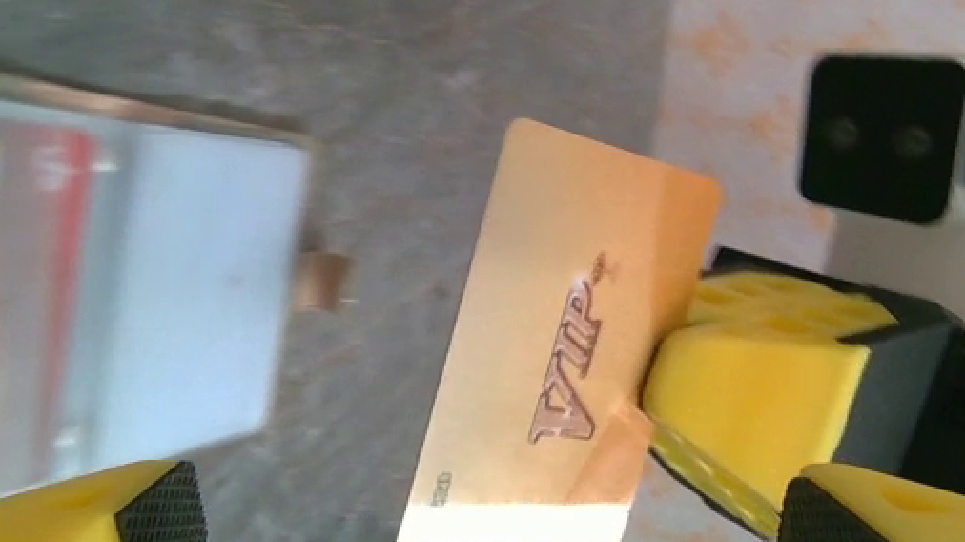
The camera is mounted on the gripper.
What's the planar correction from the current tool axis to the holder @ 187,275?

The gripper should go 0.086 meters to the left and 0.035 meters down.

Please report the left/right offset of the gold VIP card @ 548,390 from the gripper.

That's 0.009 meters to the right.

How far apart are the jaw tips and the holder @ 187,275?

About 0.146 meters from the holder @ 187,275.

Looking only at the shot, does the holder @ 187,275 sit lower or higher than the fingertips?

The holder @ 187,275 is higher in the shot.

